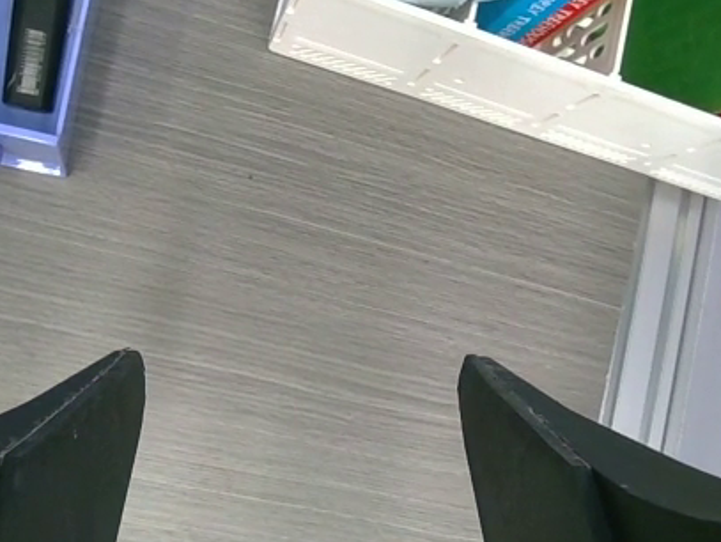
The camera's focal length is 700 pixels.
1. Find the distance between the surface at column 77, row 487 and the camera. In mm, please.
105
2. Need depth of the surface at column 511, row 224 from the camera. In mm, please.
431
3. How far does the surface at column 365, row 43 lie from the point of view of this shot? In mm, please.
362
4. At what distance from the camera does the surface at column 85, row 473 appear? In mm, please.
109
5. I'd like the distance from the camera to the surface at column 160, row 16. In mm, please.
375
